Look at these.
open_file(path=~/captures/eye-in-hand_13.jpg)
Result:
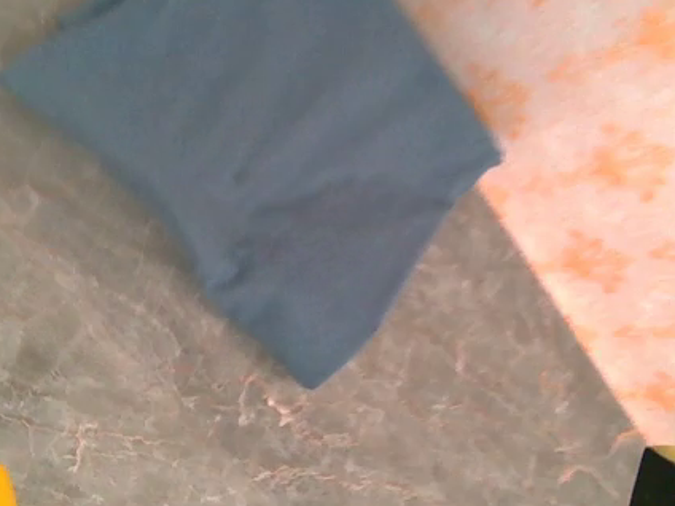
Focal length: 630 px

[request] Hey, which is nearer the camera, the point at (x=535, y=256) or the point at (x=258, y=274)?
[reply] I'd say the point at (x=258, y=274).
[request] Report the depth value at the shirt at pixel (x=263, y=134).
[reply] 0.325 m or so.
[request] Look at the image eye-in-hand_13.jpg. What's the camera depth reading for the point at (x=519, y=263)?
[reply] 0.470 m or so.
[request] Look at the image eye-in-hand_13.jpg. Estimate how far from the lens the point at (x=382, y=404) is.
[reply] Looks like 0.389 m.
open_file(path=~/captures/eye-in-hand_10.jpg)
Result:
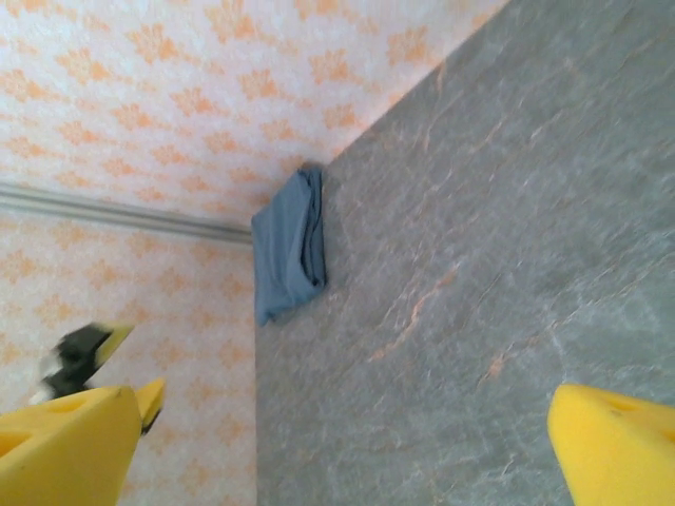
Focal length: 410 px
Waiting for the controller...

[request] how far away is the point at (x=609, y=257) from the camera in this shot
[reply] About 0.301 m.
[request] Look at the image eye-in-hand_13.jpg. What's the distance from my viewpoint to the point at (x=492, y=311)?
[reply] Maybe 0.450 m.
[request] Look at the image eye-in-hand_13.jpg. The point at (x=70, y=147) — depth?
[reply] It's about 0.300 m away.
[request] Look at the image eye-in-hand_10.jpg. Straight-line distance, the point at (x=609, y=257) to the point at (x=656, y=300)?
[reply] roughly 0.042 m
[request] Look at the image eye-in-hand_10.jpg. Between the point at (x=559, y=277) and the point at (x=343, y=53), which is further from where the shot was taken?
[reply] The point at (x=343, y=53) is farther.
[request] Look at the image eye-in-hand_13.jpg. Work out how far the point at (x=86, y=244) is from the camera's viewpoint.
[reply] The depth is 0.300 m.
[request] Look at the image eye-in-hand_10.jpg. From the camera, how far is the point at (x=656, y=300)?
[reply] Somewhere near 0.273 m.
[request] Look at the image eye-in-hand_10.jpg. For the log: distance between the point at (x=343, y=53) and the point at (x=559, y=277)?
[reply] approx 0.340 m
